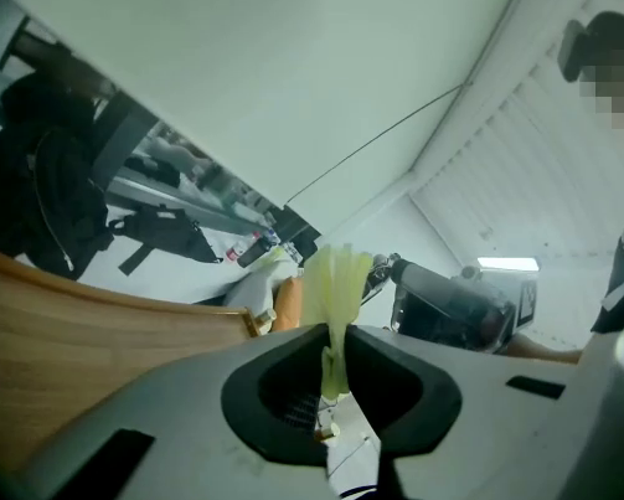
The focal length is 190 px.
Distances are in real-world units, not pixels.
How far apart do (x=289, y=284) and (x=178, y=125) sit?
2.636 ft

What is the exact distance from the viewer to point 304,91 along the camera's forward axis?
467mm

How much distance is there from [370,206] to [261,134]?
8.116ft

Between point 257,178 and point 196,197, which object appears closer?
point 257,178

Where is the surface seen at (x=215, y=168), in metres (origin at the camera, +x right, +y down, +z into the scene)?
(-0.639, -0.520, 1.097)

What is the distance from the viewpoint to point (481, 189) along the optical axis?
1.851 meters

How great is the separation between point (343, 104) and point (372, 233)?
3.095 metres

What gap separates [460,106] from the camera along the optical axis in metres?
1.126

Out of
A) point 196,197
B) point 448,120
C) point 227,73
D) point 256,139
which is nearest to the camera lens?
point 227,73

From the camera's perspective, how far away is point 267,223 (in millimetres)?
1884

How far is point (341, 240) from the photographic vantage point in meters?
2.948

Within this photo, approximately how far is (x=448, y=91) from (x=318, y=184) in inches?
50.22

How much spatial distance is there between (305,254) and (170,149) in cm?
165.5

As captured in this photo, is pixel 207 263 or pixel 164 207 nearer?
pixel 164 207

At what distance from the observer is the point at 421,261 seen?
11.306ft

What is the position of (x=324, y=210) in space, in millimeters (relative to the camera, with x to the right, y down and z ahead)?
(112, -368, 1703)

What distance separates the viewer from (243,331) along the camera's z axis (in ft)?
1.034

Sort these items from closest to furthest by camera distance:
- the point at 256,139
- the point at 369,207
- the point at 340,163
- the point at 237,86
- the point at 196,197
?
1. the point at 237,86
2. the point at 256,139
3. the point at 196,197
4. the point at 340,163
5. the point at 369,207

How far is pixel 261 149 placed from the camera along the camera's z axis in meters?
0.600

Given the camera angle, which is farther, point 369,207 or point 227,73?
point 369,207

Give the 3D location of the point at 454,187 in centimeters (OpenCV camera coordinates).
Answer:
(222.5, -95.8, 235.2)

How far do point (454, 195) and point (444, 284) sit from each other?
331.3 cm

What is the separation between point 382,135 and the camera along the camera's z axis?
41.69 inches
